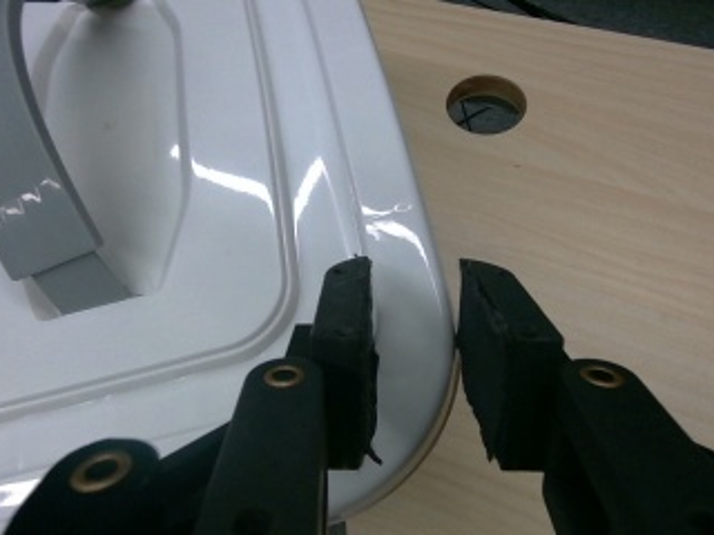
the surface at x=425, y=348 depth estimate (inches): 4.5
range to the surface at x=291, y=438 (inches): 2.4
camera range to the surface at x=306, y=487 (inches): 2.1
relative depth the surface at x=520, y=241 wrt the surface at x=413, y=346 (inches): 5.6
point-to-point distance the surface at x=413, y=346–the surface at x=520, y=241 (inches): 6.5
lens-to-surface at x=576, y=239 distance (inches): 10.1
